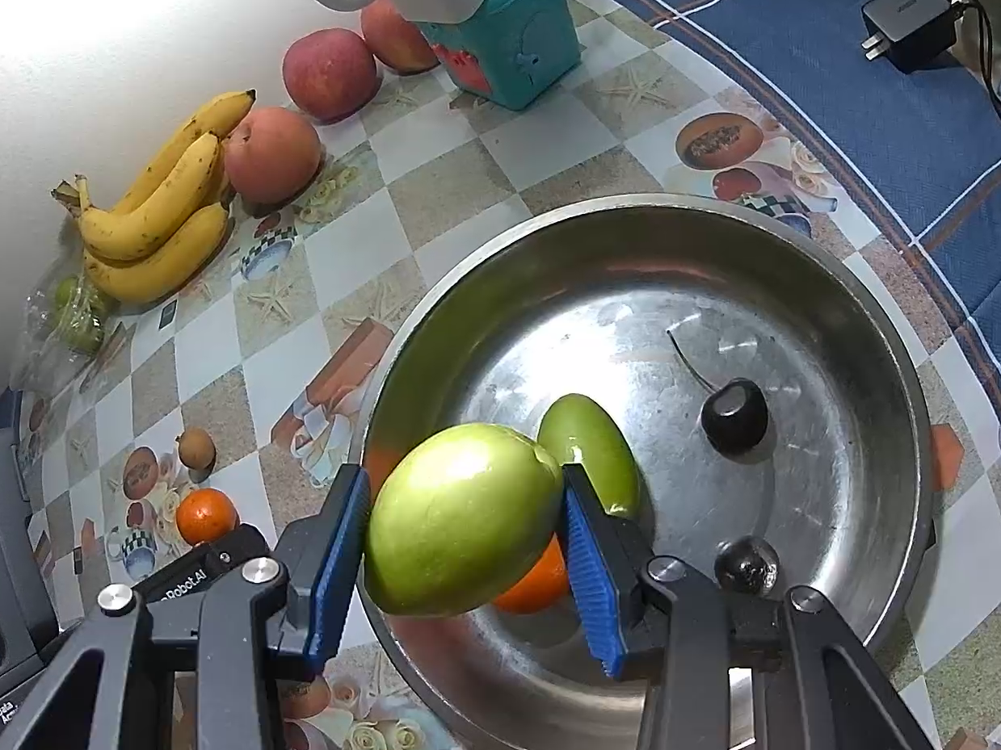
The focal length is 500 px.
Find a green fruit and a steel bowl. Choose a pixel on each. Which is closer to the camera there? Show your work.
Green fruit: pixel (465, 514), depth: about 9.2 cm
Steel bowl: pixel (569, 303), depth: about 22.3 cm
Depths: 9.2 < 22.3
Answer: green fruit
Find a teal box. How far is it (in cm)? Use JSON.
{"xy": [515, 48], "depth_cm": 24.3}
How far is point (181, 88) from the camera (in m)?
0.356
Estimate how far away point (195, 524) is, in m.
0.238
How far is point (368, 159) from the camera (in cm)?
32.2
